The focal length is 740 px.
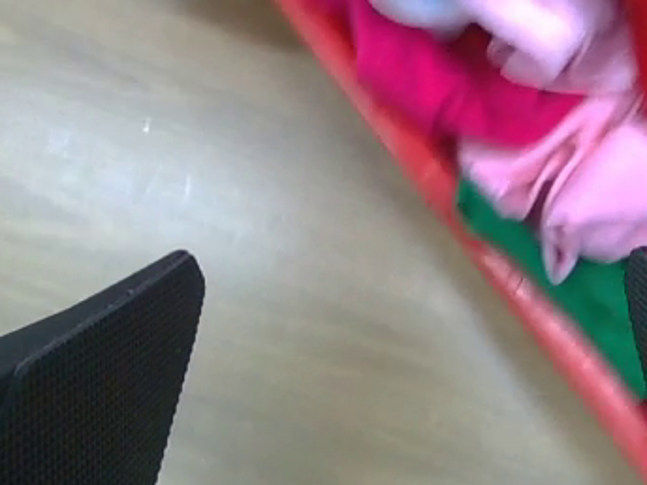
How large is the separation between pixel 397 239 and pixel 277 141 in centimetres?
7.6

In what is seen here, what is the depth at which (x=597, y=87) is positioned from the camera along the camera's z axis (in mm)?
246

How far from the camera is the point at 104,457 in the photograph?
117mm

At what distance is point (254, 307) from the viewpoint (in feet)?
1.180

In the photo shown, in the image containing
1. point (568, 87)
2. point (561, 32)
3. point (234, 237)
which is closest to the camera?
point (561, 32)

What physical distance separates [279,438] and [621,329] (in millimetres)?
164

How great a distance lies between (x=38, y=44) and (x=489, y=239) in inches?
10.21

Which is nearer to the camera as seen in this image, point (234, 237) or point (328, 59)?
point (328, 59)

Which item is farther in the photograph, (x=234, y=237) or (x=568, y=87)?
(x=234, y=237)

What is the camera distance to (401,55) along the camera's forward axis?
0.263 meters

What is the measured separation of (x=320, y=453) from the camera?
34.8cm

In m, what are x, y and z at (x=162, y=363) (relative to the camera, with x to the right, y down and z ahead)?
(-0.027, 0.021, 0.137)

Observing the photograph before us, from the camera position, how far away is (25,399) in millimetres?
96

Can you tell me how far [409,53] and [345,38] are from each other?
35 mm

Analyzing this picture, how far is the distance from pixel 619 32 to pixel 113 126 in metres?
0.251

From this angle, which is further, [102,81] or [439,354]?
[102,81]

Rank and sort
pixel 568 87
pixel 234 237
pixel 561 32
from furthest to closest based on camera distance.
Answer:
pixel 234 237, pixel 568 87, pixel 561 32

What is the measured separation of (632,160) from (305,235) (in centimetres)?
16.5

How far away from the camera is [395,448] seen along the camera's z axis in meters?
0.344

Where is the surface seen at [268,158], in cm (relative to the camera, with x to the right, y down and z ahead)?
(-2.6, -4.1, 36.7)

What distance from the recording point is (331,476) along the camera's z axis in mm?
347

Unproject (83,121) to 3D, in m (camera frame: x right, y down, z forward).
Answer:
(-0.117, -0.061, 0.381)

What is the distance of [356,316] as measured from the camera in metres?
0.353
